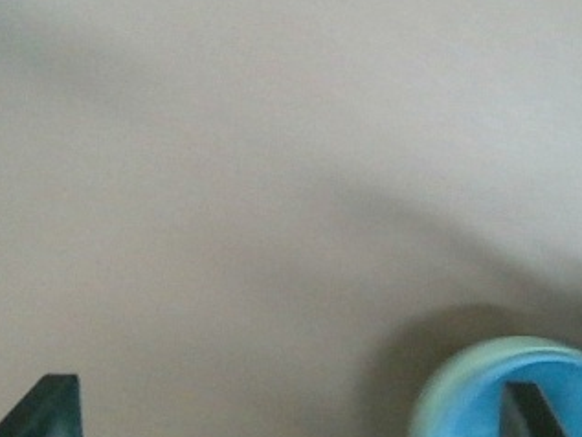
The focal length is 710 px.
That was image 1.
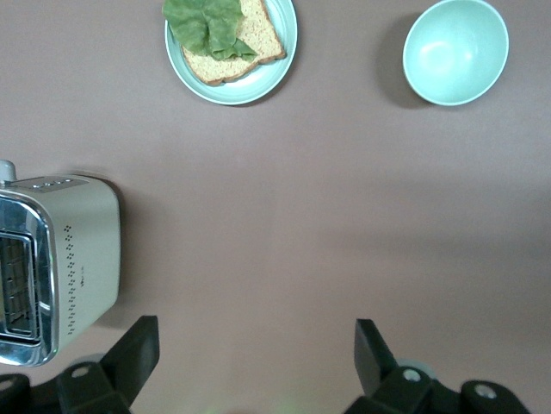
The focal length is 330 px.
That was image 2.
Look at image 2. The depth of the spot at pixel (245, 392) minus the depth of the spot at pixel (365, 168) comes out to 0.103 m.
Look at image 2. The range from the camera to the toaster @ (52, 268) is 0.435 m.
